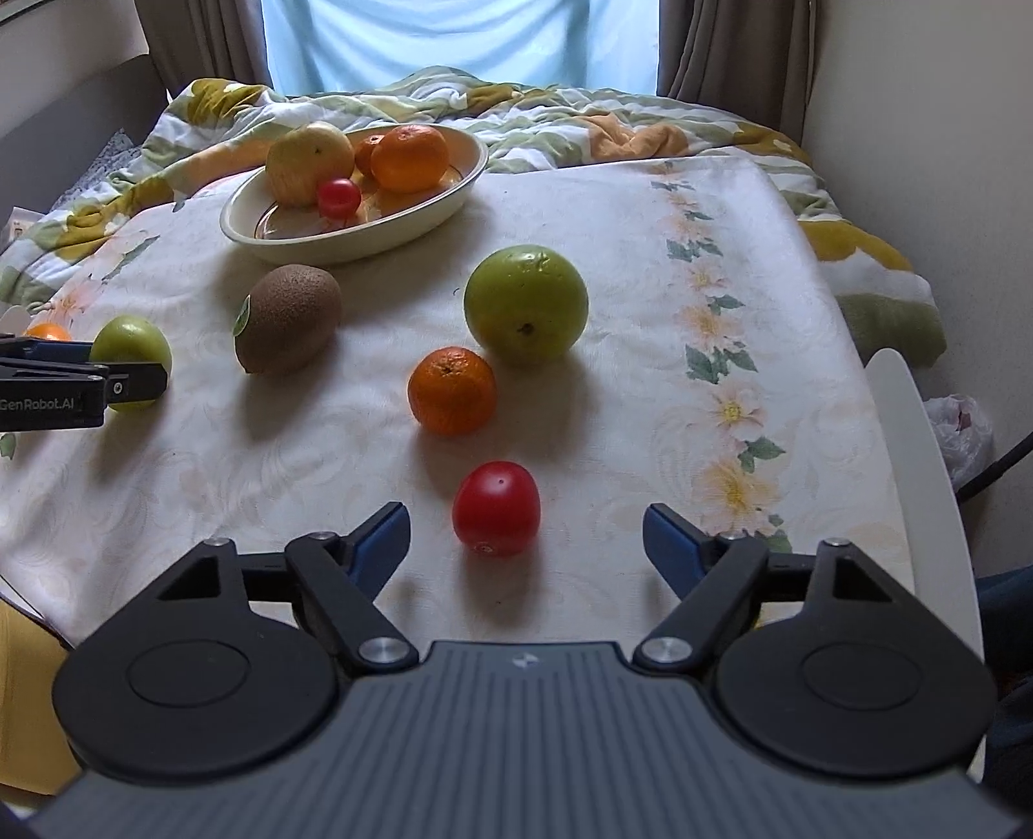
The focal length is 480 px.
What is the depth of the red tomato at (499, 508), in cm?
13.9
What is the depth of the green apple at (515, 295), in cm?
20.5
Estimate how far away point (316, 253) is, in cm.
24.7
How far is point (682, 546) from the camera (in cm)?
10.2
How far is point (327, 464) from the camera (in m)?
0.185
